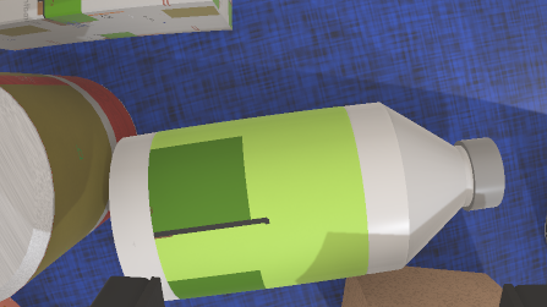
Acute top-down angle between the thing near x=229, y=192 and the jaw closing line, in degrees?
8
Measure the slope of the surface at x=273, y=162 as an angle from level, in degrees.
34
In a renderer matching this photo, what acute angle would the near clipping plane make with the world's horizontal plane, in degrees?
6
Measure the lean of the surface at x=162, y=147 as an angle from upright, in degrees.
31
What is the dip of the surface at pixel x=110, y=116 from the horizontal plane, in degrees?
90
